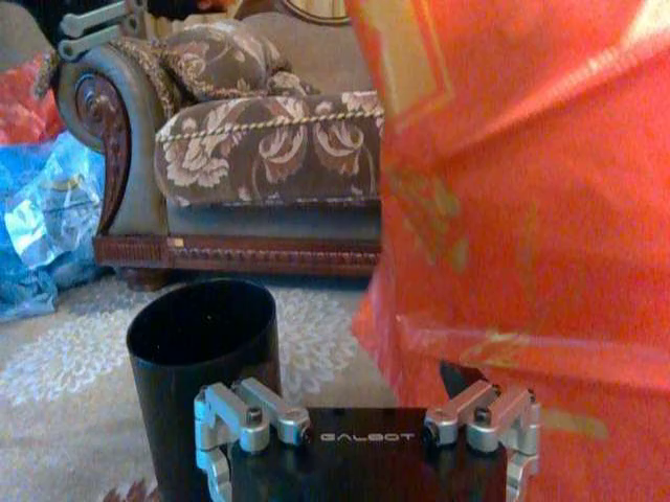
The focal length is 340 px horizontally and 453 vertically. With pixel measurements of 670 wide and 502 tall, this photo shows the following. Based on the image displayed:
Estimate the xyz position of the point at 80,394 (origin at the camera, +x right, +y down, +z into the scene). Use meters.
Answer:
(-0.622, 0.249, 0.804)

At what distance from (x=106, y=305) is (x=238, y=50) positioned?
30.21 inches

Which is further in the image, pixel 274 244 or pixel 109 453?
pixel 274 244

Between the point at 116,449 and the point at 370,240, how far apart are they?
74.1 cm

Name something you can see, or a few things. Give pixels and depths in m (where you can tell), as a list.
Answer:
- bag (523, 210)
- bin (204, 336): 0.644 m

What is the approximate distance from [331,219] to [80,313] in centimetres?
84.7

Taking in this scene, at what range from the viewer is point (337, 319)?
40.88 inches

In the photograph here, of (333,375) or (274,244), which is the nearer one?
(333,375)

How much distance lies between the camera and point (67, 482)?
2.077 ft

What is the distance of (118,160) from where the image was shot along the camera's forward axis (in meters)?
1.037

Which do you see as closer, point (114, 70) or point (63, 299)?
point (114, 70)

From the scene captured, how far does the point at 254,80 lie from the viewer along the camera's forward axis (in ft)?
3.719

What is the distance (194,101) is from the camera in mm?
1056

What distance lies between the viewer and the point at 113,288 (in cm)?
121.4

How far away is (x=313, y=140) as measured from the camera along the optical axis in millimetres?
907

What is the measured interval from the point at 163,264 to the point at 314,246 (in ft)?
1.674

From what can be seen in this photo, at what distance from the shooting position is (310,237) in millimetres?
1069

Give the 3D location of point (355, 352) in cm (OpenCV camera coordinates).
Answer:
(4.3, 19.5, 91.5)
